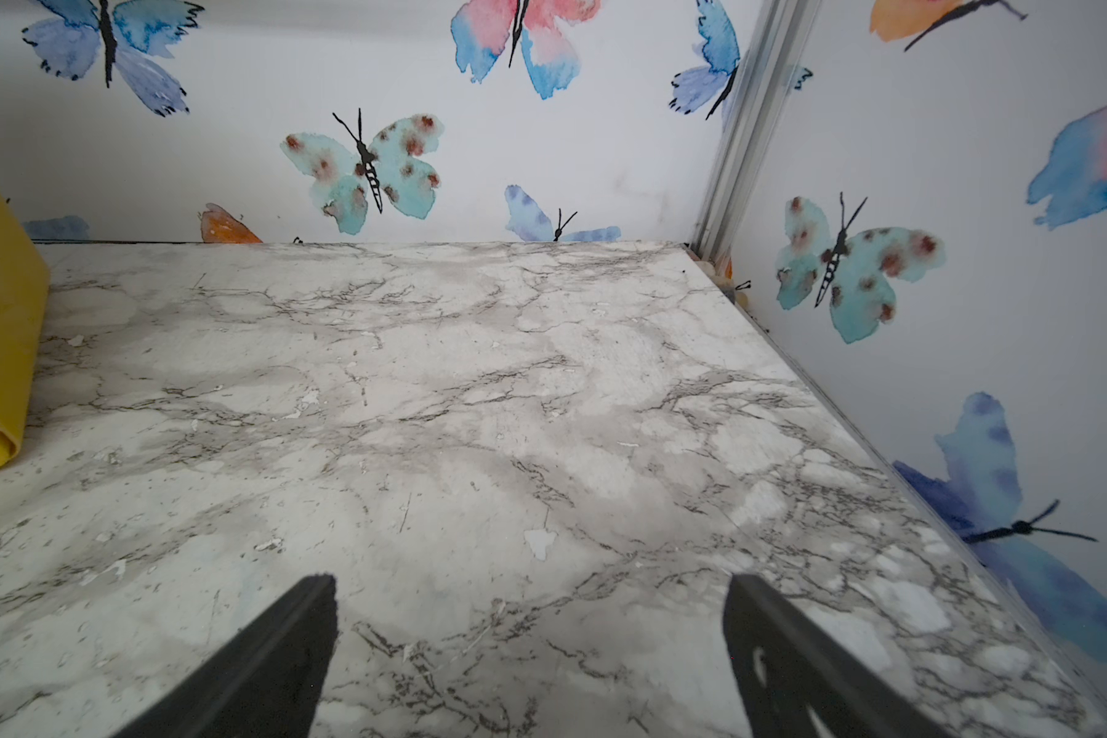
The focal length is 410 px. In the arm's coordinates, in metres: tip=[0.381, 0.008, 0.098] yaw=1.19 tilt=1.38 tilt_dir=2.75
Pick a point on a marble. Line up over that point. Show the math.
Marble: pixel (513, 432)
Going straight down, the gripper lands at: (504, 725)
Gap right in the image ≈ 0.001 m
Gap up in the image ≈ 0.130 m
Image right, in the arm's axes = (cos(yaw), sin(yaw)) = (cos(1.19), sin(1.19)) = (0.372, 0.928)
Image up, in the arm's axes = (-sin(yaw), cos(yaw)) = (-0.928, 0.372)
Move = gap right × image right + gap up × image up = 0.001 × (0.372, 0.928) + 0.130 × (-0.928, 0.372) = (-0.120, 0.049) m
Goal = tip + move = (0.381, 0.008) + (-0.120, 0.049) = (0.261, 0.057) m
Length of the move = √((-0.120)² + 0.049²) = 0.130 m
Already lined up (within 0.02 m)? 0.130 ≥ 0.02, so no
